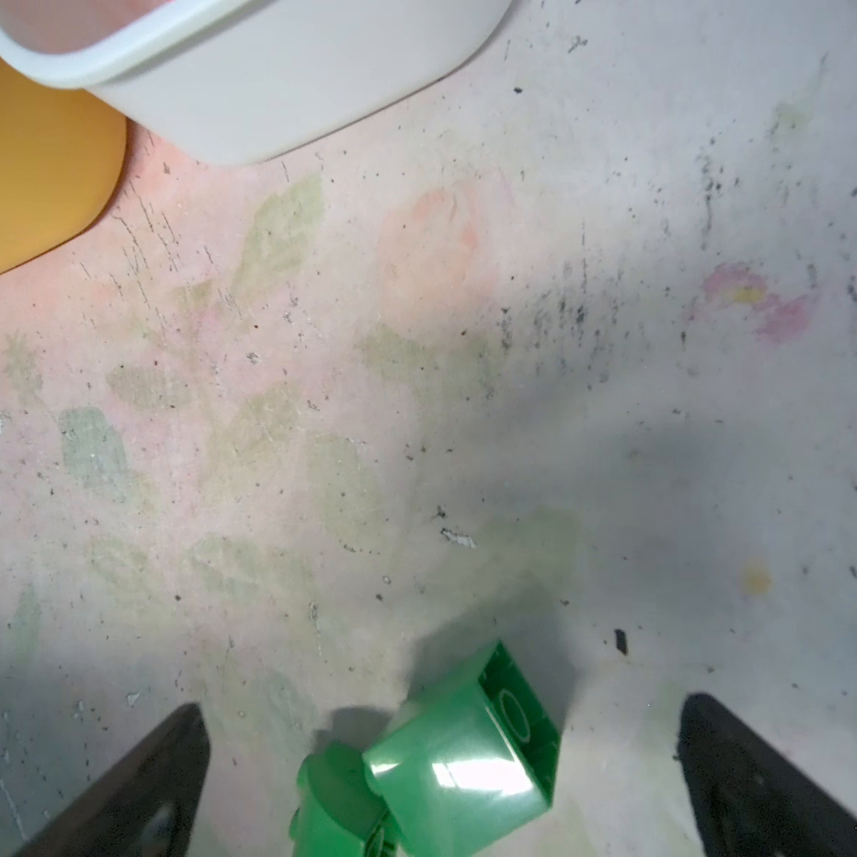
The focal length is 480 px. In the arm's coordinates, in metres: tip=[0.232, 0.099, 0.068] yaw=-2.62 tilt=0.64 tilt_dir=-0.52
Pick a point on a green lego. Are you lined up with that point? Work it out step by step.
Green lego: at (462, 760)
Where the gripper would land if lowered vertically: (484, 654)
Offset right in the picture: about -0.002 m
Offset up in the picture: about -0.020 m
Picture right, in the arm's axes = (cos(yaw), sin(yaw)) = (cos(-2.62), sin(-2.62)) = (-0.867, -0.498)
Picture up, in the arm's axes = (-sin(yaw), cos(yaw)) = (0.498, -0.867)
Move = offset right * picture right + offset up * picture up = -0.002 * (-0.867, -0.498) + (-0.020) * (0.498, -0.867) = (-0.008, 0.018) m
Goal = tip + move = (0.232, 0.099) + (-0.008, 0.018) = (0.224, 0.117) m
Length of the move = sqrt((-0.008)^2 + 0.018^2) = 0.01970 m
Lined up (within 0.02 m)? 0.01970 < 0.02, so yes
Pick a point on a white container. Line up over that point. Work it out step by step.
White container: at (238, 76)
Where the gripper would land if lowered vertically: (484, 654)
Offset right in the picture: about -0.059 m
Offset up in the picture: about 0.148 m
Picture right, in the arm's axes = (cos(yaw), sin(yaw)) = (cos(-2.62), sin(-2.62)) = (-0.867, -0.498)
Picture up, in the arm's axes = (-sin(yaw), cos(yaw)) = (0.498, -0.867)
Move = offset right * picture right + offset up * picture up = -0.059 * (-0.867, -0.498) + 0.148 * (0.498, -0.867) = (0.125, -0.099) m
Goal = tip + move = (0.232, 0.099) + (0.125, -0.099) = (0.357, 0.000) m
Length of the move = sqrt(0.125^2 + (-0.099)^2) = 0.159 m
Lined up already (within 0.02 m)? 0.159 >= 0.02, so no
